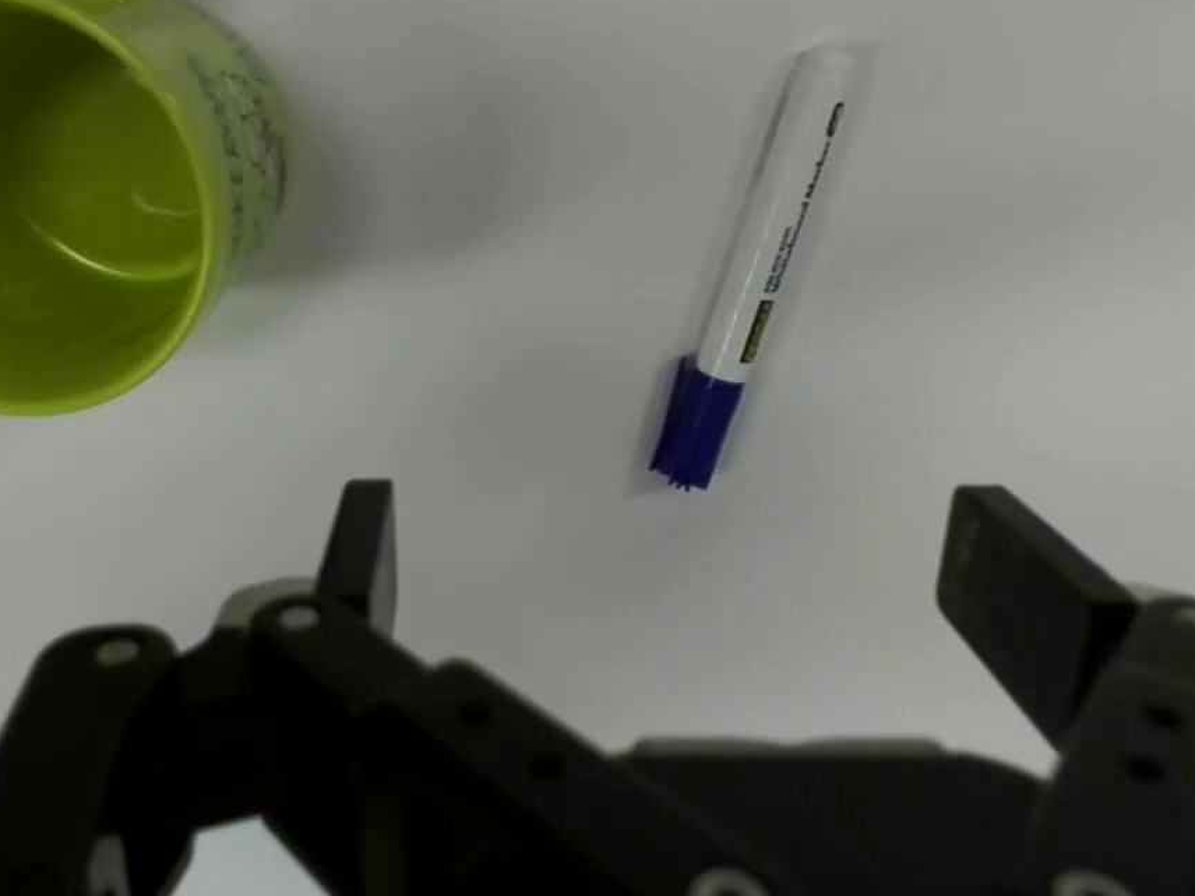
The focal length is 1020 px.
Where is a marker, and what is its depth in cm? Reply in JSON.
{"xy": [803, 140], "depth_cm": 27.8}
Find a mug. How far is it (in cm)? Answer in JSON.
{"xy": [34, 119], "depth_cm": 27.6}
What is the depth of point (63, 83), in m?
0.27
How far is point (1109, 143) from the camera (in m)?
0.29
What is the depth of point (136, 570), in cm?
34.2
